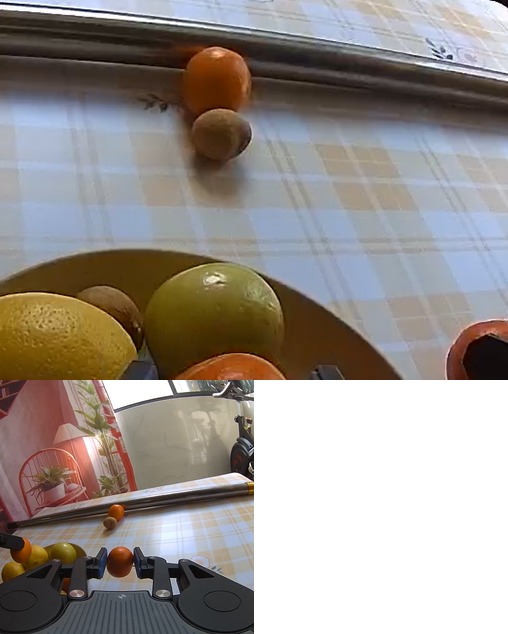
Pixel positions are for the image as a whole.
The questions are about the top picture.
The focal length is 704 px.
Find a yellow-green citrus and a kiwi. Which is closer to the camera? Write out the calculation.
Yellow-green citrus: pixel (214, 321), depth ≈ 22.4 cm
Kiwi: pixel (221, 134), depth ≈ 33.2 cm
Compare the depths: 22.4 < 33.2
Answer: yellow-green citrus
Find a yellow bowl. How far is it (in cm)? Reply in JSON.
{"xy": [330, 327], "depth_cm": 26.3}
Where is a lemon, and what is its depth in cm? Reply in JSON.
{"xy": [32, 363], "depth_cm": 17.9}
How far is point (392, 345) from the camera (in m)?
0.301
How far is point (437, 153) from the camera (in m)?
0.418
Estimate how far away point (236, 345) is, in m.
0.226
